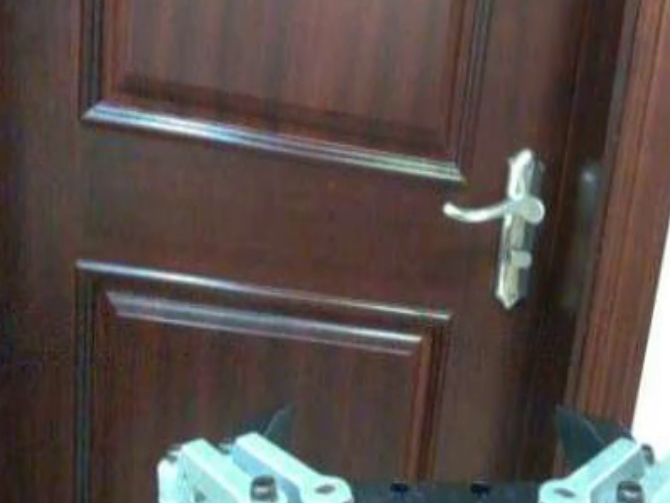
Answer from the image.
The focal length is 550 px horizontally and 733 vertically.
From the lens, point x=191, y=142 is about 63 centimetres away.
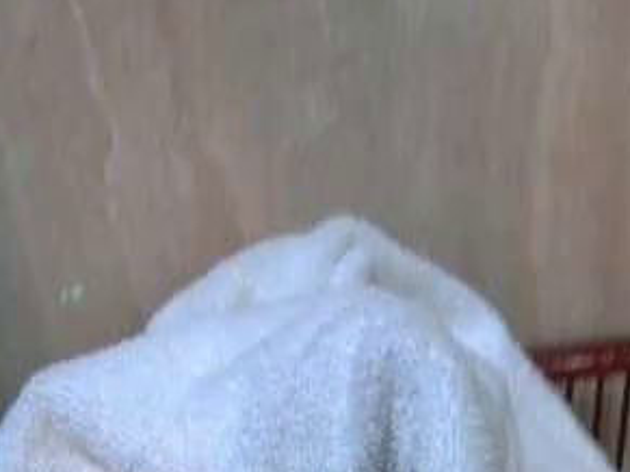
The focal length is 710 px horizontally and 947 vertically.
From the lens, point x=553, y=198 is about 37 centimetres away.
